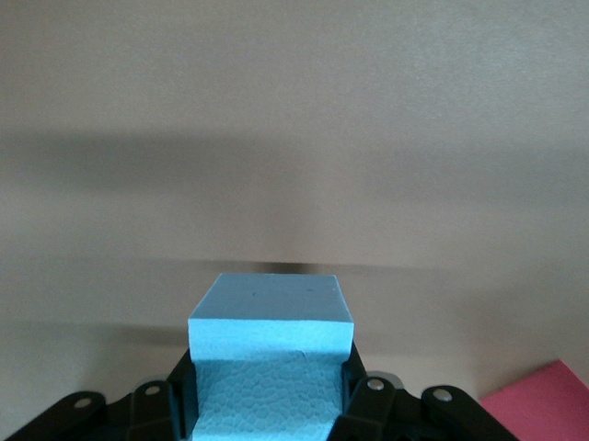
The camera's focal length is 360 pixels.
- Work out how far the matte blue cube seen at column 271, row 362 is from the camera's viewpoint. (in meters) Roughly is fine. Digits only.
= 0.13
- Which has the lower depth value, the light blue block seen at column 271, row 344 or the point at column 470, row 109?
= light blue block seen at column 271, row 344
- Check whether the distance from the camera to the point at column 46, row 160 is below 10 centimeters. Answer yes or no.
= No.
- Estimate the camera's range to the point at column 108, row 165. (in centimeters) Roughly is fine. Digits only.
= 19
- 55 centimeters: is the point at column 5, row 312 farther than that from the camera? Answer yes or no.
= No.
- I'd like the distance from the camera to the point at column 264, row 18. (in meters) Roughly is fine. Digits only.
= 0.17
